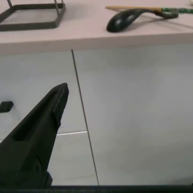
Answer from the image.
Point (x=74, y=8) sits 44.4 centimeters from the camera.
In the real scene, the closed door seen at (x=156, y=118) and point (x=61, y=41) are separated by 27.1 centimeters, point to point.
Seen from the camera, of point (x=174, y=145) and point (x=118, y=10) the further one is point (x=174, y=145).
